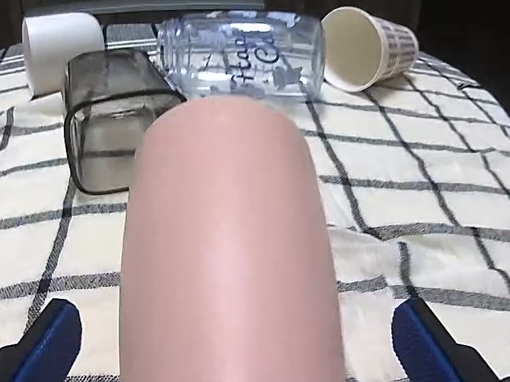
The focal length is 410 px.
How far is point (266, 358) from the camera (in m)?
0.08
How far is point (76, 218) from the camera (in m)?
0.20
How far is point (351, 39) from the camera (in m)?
0.33
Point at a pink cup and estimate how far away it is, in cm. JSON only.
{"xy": [228, 271], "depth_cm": 9.6}
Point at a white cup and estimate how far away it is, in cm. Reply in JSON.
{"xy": [60, 50], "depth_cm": 29.7}
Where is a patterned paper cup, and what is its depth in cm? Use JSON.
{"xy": [369, 57], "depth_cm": 32.7}
